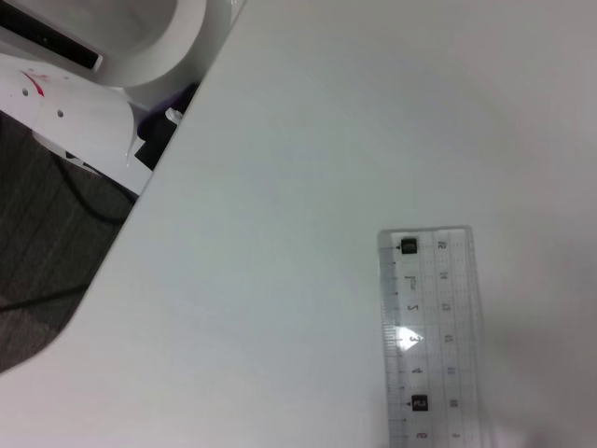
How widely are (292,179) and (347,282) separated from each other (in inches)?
1.56

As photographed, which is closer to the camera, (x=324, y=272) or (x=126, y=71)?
(x=324, y=272)

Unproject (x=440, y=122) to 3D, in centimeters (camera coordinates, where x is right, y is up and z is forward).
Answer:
(4.5, 3.4, 18.6)

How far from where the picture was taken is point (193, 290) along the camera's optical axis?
7.82 inches

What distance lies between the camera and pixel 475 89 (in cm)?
18.4

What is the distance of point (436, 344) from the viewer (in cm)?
18.6

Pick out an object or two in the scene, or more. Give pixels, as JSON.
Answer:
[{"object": "clear ruler", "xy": [427, 346]}]

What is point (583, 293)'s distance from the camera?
0.180m

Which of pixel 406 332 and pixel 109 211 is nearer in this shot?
pixel 406 332

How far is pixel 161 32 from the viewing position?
2.089 ft

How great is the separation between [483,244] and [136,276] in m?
0.120

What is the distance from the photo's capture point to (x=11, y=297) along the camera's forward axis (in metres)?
1.142

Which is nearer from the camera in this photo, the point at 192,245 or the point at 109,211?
the point at 192,245

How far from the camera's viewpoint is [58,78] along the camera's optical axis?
0.738 m

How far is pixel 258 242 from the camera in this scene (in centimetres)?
19.5

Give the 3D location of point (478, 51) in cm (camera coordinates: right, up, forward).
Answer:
(5.6, 5.6, 18.4)

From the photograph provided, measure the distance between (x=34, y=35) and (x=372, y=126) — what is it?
1.405ft

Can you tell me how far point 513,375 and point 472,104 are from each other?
0.291ft
